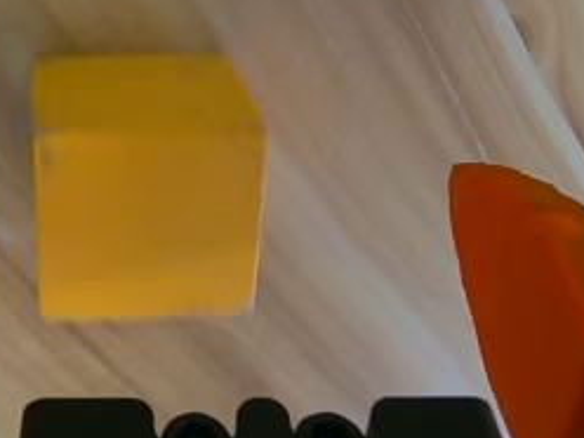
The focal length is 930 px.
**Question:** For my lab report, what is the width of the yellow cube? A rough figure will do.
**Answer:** 4 centimeters

